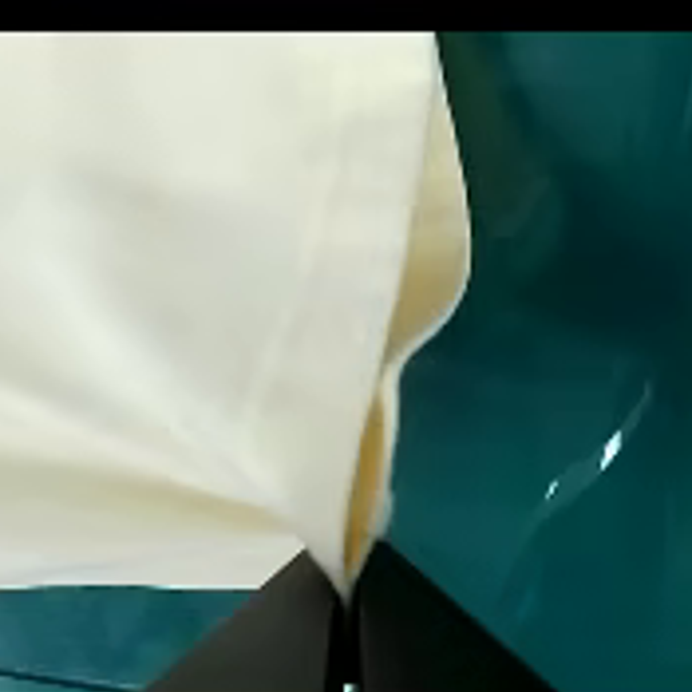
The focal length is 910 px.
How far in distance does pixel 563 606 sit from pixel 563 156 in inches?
4.27

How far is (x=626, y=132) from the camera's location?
0.175 meters

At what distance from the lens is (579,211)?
0.183 m

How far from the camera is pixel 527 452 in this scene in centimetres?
20.7

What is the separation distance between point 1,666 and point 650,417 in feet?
0.724

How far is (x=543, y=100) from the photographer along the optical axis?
17.7 cm

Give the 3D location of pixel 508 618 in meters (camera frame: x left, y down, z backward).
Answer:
(-0.041, 0.069, -0.226)

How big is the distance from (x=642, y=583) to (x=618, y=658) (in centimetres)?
2.4

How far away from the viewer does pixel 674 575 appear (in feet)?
0.683

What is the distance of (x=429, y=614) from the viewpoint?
0.485 ft

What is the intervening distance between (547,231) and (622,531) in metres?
0.072

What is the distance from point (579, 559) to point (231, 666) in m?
0.110

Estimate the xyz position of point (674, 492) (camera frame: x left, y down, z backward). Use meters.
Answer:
(-0.072, 0.032, -0.200)

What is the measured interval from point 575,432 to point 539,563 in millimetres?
37

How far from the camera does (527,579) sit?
220mm

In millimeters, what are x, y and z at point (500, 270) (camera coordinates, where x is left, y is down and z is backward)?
(-32, -16, -192)

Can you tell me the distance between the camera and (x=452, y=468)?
0.701 ft

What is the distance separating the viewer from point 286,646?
13.5 centimetres
